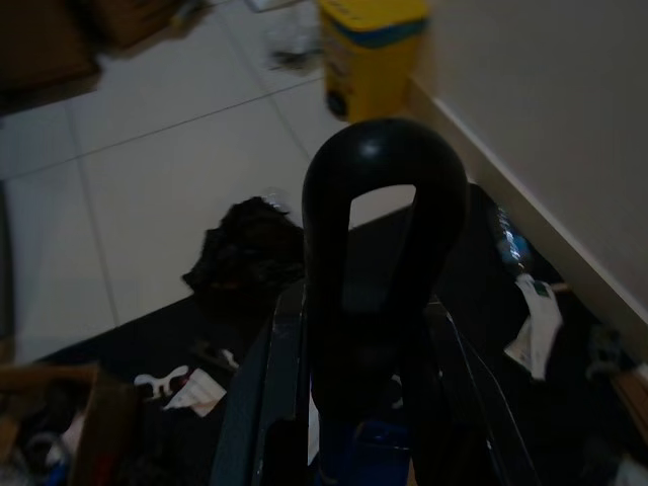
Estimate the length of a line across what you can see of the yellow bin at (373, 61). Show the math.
Physical size ≈ 21.1 cm
Endpoints: (325, 61), (414, 61)
Size in the image = 414 − 325 = 89 px
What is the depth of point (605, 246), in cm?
70.0
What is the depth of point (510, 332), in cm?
72.9
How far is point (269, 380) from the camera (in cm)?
6.9
